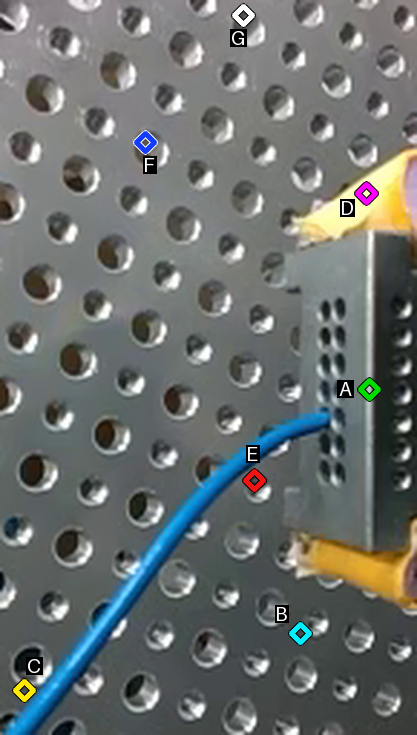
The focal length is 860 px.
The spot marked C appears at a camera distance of 19.7 cm.
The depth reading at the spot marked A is 10.2 cm.
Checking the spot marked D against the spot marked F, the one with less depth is the spot marked D.
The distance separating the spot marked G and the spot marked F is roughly 4.5 cm.
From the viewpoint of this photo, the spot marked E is 22.9 cm away.
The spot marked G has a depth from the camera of 23.5 cm.
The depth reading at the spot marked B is 22.7 cm.
